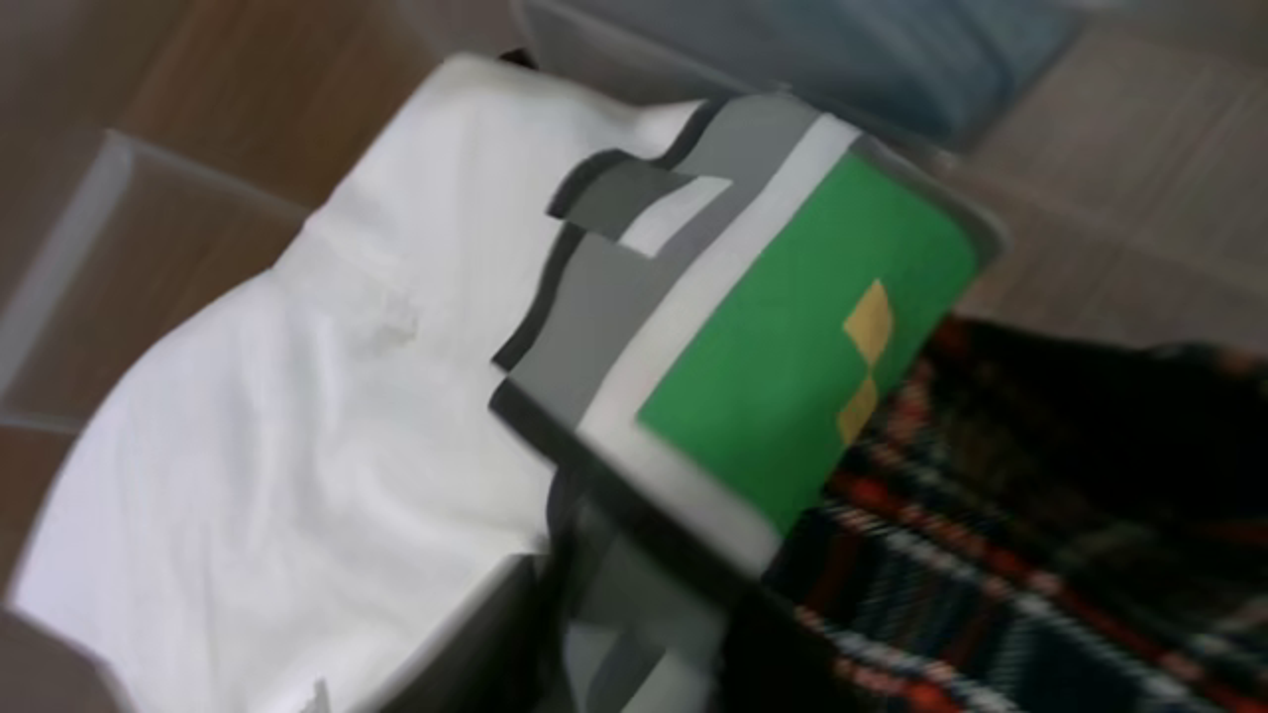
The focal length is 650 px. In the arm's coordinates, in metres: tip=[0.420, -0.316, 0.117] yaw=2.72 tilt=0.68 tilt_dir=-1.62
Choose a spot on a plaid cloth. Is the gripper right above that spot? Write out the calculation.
Plaid cloth: pixel (1019, 567)
Where the gripper would land: (629, 586)
Offset right in the image ≈ 0.070 m
Offset up in the image ≈ -0.004 m
Image right, in the arm's axes = (cos(yaw), sin(yaw)) = (cos(2.72), sin(2.72)) = (-0.912, 0.409)
Image up, in the arm's axes = (-sin(yaw), cos(yaw)) = (-0.409, -0.912)
Move = offset right * image right + offset up * image up = 0.070 * (-0.912, 0.409) + (-0.004) * (-0.409, -0.912) = (-0.062, 0.032) m
New position = tip + move = (0.420, -0.316) + (-0.062, 0.032) = (0.358, -0.284) m
Length of the move = sqrt((-0.062)^2 + 0.032^2) = 0.070 m
Lined up (within 0.02 m)? 0.070 >= 0.02, so no
